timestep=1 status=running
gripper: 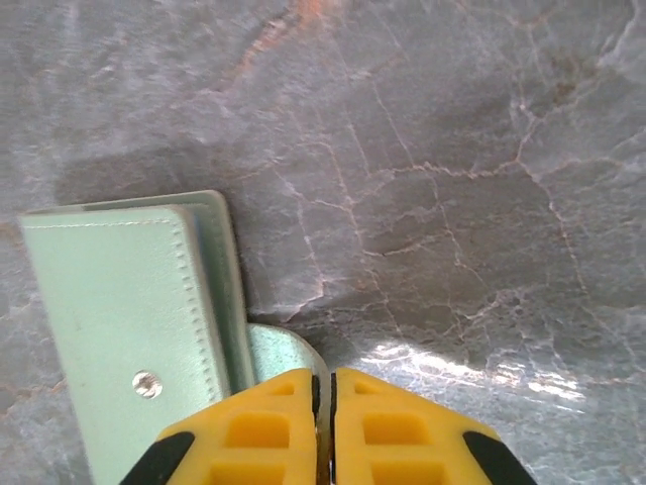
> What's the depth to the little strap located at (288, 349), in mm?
113mm
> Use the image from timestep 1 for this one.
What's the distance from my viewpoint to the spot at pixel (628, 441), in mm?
92mm
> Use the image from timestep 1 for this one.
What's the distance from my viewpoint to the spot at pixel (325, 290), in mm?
110mm
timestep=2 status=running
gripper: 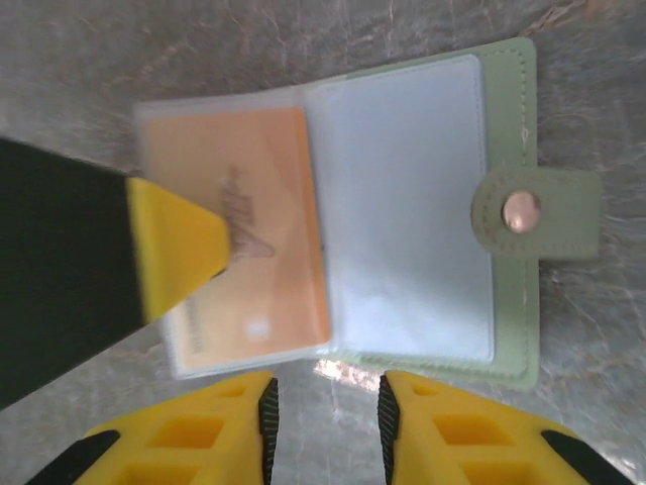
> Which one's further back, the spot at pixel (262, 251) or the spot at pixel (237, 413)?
the spot at pixel (262, 251)
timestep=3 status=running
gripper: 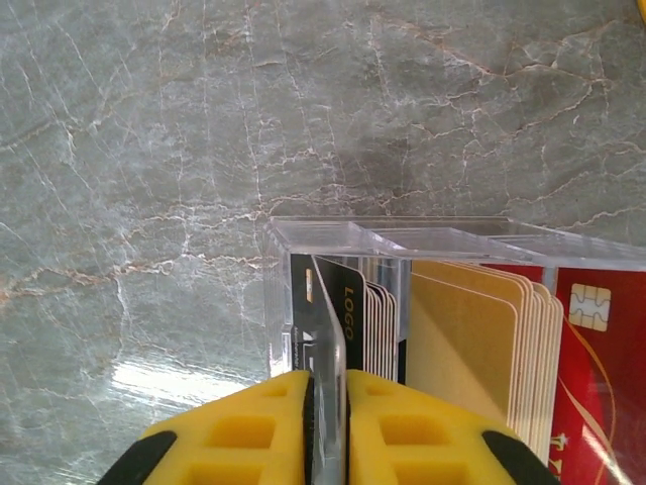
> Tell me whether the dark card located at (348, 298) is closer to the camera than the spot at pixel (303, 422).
nope
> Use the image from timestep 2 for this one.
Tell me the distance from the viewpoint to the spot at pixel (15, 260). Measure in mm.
80mm
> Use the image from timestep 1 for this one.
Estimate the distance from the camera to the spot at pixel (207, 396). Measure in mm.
108mm
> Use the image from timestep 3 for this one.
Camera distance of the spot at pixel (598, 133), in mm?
137mm
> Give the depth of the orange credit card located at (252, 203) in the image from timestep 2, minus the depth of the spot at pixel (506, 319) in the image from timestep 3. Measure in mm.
47mm
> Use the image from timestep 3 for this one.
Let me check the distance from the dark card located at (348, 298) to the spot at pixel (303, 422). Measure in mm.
39mm
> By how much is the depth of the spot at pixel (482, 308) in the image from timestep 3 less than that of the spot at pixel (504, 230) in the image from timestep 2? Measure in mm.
26mm
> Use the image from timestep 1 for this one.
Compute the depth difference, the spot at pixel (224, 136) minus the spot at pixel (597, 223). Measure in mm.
27mm
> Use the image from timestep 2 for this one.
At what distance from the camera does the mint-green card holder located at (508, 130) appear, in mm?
120mm
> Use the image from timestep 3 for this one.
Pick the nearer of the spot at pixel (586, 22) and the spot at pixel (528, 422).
the spot at pixel (528, 422)
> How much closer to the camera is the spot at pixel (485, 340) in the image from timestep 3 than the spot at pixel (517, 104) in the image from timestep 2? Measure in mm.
26mm
